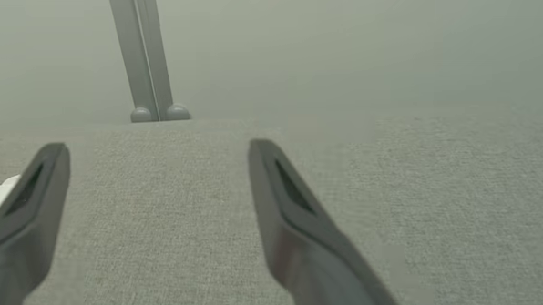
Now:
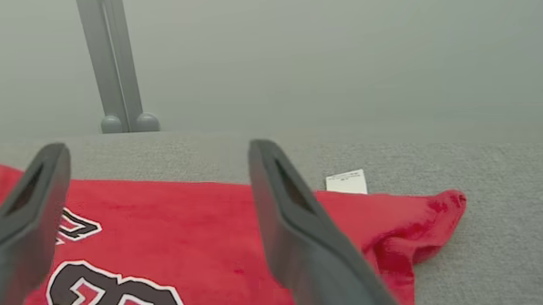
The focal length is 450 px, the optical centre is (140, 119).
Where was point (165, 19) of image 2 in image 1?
[196, 9]
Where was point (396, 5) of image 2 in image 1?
out of view
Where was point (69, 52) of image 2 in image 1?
[99, 44]
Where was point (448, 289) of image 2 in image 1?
[524, 271]
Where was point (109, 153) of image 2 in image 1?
[150, 140]
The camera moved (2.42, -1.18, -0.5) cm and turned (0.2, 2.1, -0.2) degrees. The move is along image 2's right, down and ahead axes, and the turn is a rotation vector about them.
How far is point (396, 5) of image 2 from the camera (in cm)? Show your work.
Match in image 1: out of view, so can't triangulate
Depth ≈ 61.4 cm
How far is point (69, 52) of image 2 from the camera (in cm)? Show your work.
Match in image 1: (99, 44)
Lens distortion: small
Without the rotation = (99, 44) rotated by (-0.2, -2.1, 0.2) degrees = (83, 45)
Disparity in x = 83 − 69 = 14 px
Pixels from centre = 83 − 140 = -57 px
Depth = (focal length × move right − pixels from centre × move ahead) ÷ disparity = (450 × 2.42 − (-57) × (-0.5)) ÷ 14 = (1089 − 28.5) ÷ 14 = 1060.5 ÷ 14 = 75.8 cm
